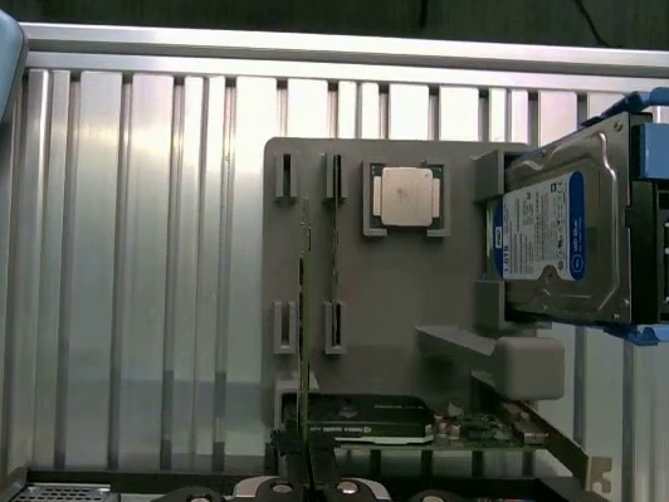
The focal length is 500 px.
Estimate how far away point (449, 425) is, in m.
0.310
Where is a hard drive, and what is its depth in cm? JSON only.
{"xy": [577, 234], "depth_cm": 26.6}
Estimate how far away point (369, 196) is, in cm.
36.6
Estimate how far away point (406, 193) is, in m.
0.363
